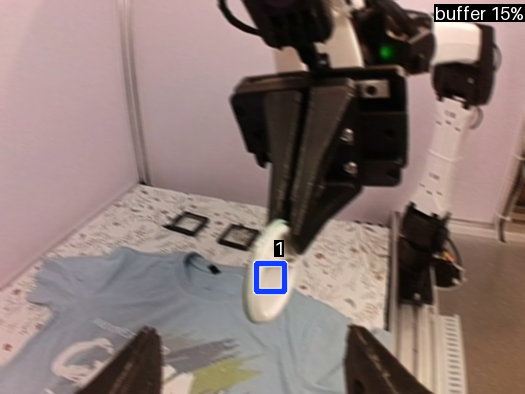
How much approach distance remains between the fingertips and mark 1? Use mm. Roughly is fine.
29 mm

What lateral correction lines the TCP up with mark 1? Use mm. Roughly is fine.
right: 6 mm

